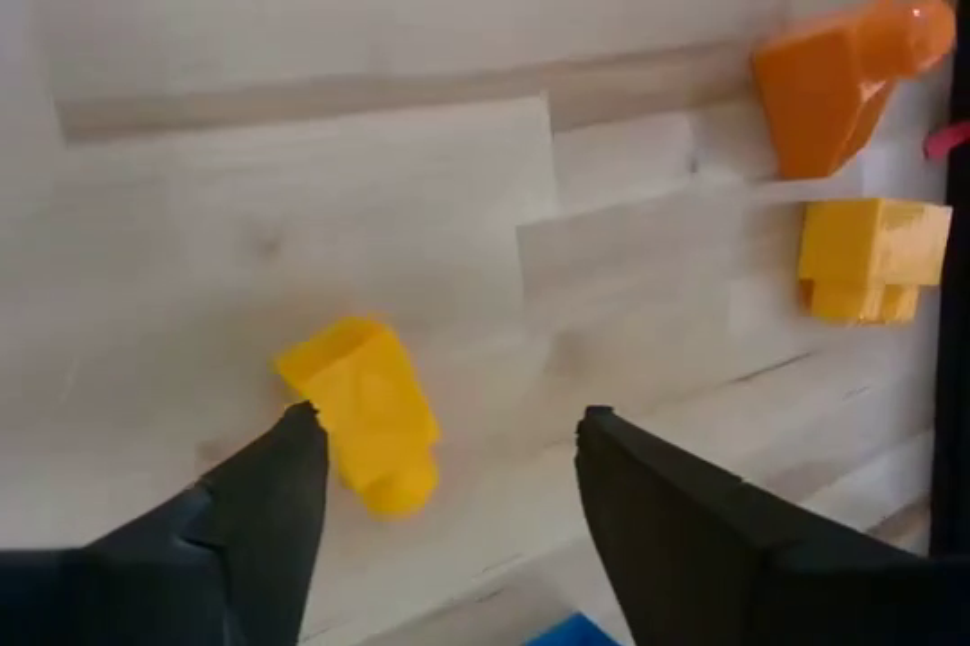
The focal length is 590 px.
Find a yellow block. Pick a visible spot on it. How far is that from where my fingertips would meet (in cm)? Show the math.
Where the fingertips would meet: pixel (455, 431), depth ~ 11.0 cm
Yellow block: pixel (346, 369), depth ~ 15.6 cm
Ahead = object depth - fingertip depth = 15.6 - 11.0 = 4.6 cm
Right of the fingertips ~ -2.5 cm
Down from the fingertips ~ -0.8 cm
Distance = sqrt(ahead**2 + right**2 + down**2) = sqrt(4.6**2 + (-2.5)**2 + (-0.8)**2) = 5.3 cm
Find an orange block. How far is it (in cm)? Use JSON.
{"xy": [830, 65], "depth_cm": 22.8}
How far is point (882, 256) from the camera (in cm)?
25.8
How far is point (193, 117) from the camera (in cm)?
15.9
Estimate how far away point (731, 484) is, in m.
0.07
